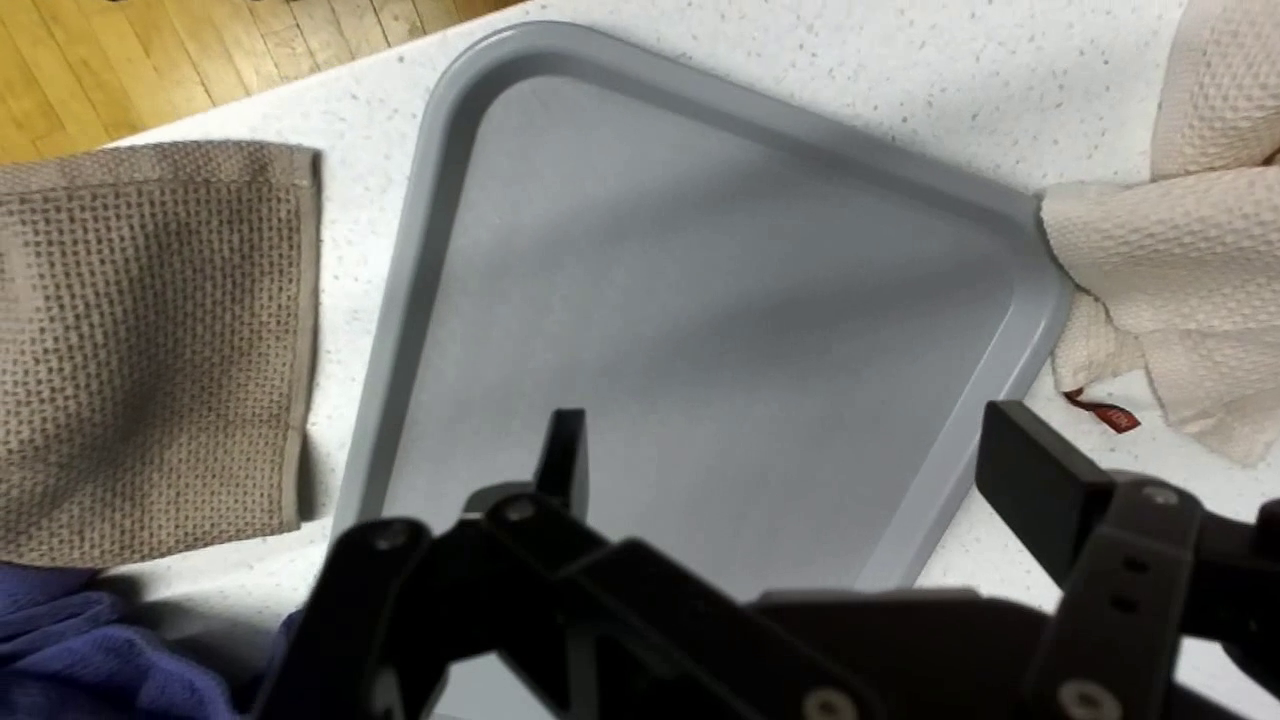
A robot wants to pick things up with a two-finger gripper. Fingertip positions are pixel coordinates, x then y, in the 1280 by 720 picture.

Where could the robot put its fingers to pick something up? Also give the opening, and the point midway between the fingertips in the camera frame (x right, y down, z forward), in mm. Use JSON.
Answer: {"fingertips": [[1085, 436], [1121, 381]], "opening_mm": 34, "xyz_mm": [234, 30, 375]}

